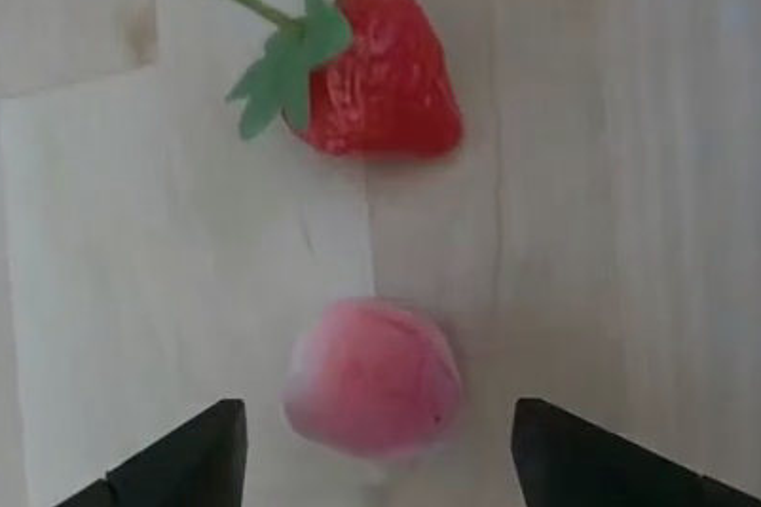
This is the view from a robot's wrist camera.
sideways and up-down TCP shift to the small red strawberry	left: 0.6 cm, up: 6.0 cm
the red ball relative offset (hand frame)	left: 0.2 cm, up: 1.0 cm, back: 0.0 cm
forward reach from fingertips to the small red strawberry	1.5 cm
